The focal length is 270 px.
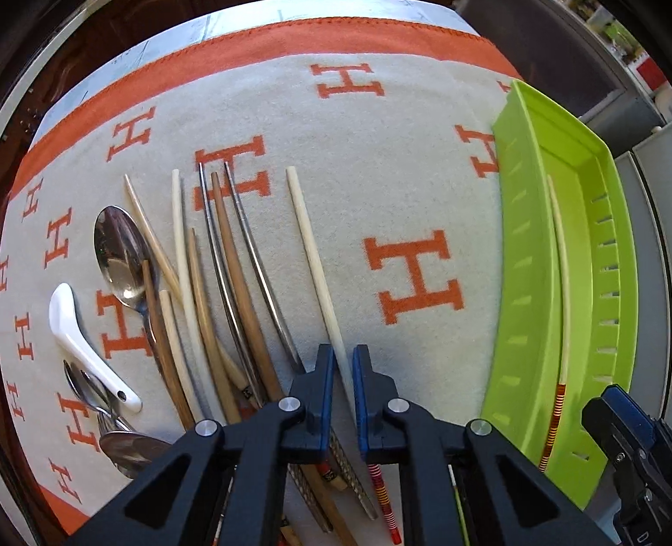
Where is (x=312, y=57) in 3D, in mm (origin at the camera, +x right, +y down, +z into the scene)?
(-19, -173, 162)

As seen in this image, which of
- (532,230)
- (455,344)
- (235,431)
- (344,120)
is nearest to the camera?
(235,431)

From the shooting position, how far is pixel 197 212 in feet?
0.45

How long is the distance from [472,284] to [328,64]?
0.19 meters

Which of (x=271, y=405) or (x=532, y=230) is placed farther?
(x=532, y=230)

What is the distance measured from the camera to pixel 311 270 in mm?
132

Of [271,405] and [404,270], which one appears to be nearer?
[271,405]

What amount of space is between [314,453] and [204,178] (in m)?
0.15

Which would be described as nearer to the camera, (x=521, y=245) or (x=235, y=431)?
(x=235, y=431)

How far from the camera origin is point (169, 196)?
0.14m

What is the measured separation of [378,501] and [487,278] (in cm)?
14.4

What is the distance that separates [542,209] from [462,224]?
5.1cm

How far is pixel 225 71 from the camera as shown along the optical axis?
0.516 ft

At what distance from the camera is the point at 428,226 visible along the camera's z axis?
14.0cm

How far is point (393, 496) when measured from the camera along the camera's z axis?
0.11 metres

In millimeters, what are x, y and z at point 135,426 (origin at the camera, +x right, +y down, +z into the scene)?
(-127, 94, 112)

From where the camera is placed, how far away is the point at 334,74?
0.16m

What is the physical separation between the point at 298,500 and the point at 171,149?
0.769 ft

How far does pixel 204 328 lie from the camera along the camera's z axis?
0.12 metres

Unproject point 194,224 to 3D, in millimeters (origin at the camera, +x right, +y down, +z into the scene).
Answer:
(-80, -28, 135)

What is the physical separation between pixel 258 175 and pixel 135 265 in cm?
8.7

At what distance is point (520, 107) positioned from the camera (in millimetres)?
108

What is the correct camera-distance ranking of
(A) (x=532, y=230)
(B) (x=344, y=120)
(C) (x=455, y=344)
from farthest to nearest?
(B) (x=344, y=120), (C) (x=455, y=344), (A) (x=532, y=230)
